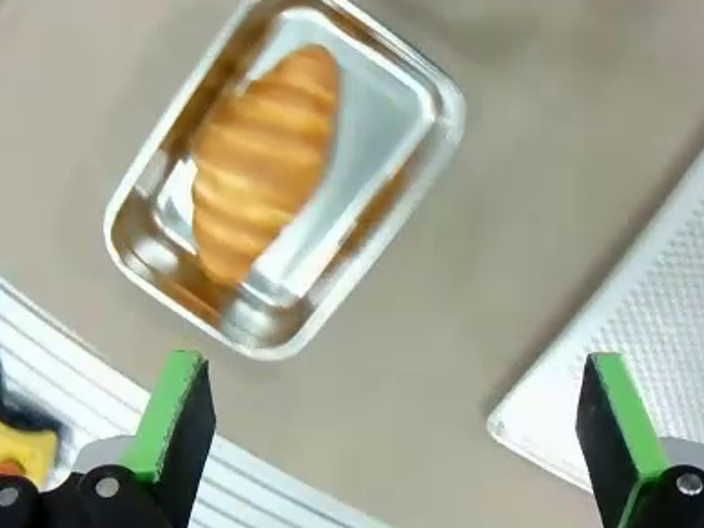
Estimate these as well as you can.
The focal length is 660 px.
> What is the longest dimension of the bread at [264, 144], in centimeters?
I'd guess 13 cm.
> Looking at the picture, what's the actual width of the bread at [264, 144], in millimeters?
Around 70 mm, I'd say.
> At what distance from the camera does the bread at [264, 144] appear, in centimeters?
That's 34 cm.
